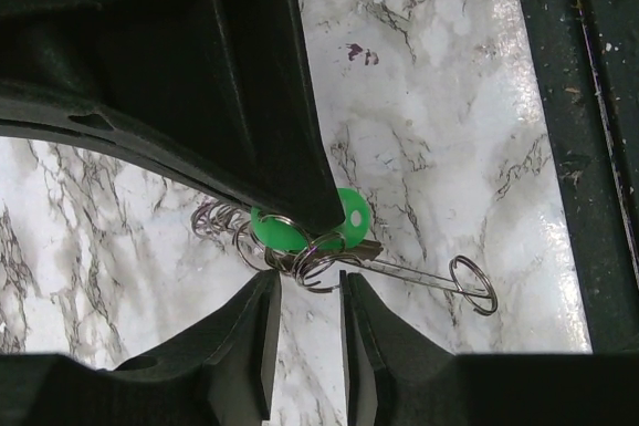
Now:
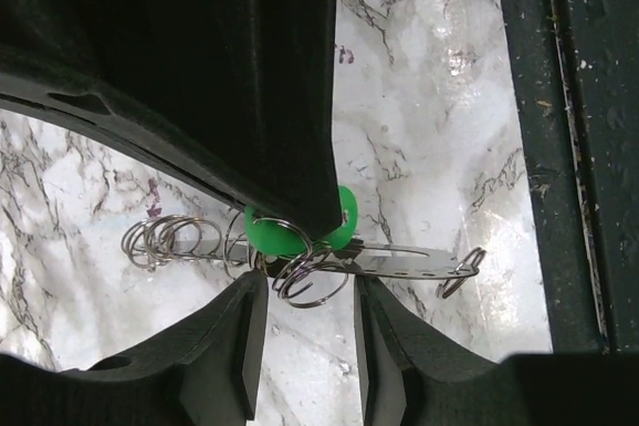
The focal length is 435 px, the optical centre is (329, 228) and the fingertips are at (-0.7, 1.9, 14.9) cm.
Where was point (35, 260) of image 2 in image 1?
[107, 253]
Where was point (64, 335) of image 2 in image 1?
[129, 320]
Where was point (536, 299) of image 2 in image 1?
[569, 287]
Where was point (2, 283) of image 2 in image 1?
[81, 274]
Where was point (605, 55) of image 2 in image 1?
[632, 36]
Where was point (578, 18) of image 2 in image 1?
[601, 2]
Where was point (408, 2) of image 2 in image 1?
[428, 4]
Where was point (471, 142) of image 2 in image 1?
[494, 130]
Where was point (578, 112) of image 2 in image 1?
[606, 95]
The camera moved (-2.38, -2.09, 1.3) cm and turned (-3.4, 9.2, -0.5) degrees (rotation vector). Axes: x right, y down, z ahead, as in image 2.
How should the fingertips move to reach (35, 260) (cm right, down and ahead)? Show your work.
In image 1: (107, 253)
Lens distortion: small
Without the rotation = (107, 253) rotated by (3.4, -9.2, 0.5) degrees = (11, 226)
Shift in y = 226 - 260 = -34 px
Pixels from centre = 226 - 228 = -2 px
Depth = (focal length · move down - pixels from centre · move ahead) / shift = (435 · (-2.09) - (-2) · 1.3) / (-34) = (-909.15 - (-2.6)) / (-34) = -906.55 / (-34) = 26.7 cm
Right of the camera ≈ -18.3 cm
Down from the camera ≈ 2.0 cm
From the fingertips = (right, down, depth) - fingertips = (-18.3, 2.0, 26.7) - (-0.7, 1.9, 14.9) = (-17.6, 0.1, 11.8) cm
Would closing now pinch that exact spot? no
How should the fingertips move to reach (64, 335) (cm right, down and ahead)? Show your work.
In image 1: (129, 320)
Lens distortion: small
Without the rotation = (129, 320) rotated by (3.4, -9.2, 0.5) degrees = (39, 298)
Shift in y = 298 - 335 = -37 px
Pixels from centre = 298 - 228 = 70 px
Depth = (focal length · move down - pixels from centre · move ahead) / shift = (435 · (-2.09) - 70 · 1.3) / (-37) = (-909.15 - 91) / (-37) = -1000.15 / (-37) = 27.0 cm
Right of the camera ≈ -16.7 cm
Down from the camera ≈ 6.7 cm
From the fingertips = (right, down, depth) - fingertips = (-16.7, 6.7, 27.0) - (-0.7, 1.9, 14.9) = (-16.0, 4.8, 12.1) cm
Would closing now pinch that exact spot? no
